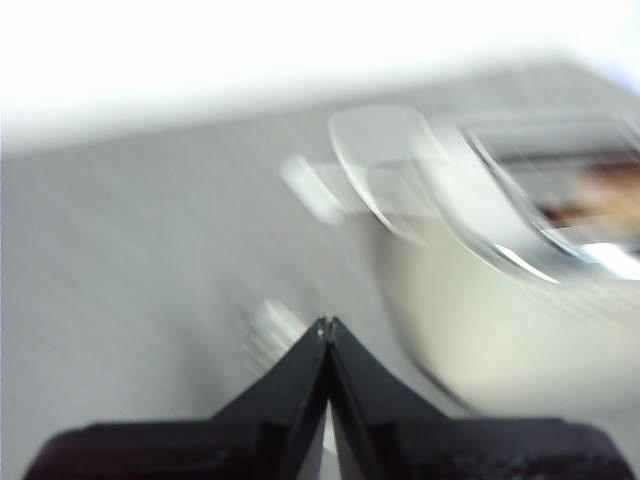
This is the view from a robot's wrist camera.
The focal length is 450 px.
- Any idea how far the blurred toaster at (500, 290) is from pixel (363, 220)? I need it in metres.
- approx. 0.26m
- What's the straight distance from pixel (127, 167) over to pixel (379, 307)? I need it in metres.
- approx. 0.36m
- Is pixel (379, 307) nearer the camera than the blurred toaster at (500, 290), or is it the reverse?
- the blurred toaster at (500, 290)
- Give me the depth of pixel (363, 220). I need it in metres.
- approx. 0.55m
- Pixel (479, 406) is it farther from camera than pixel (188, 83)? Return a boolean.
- false
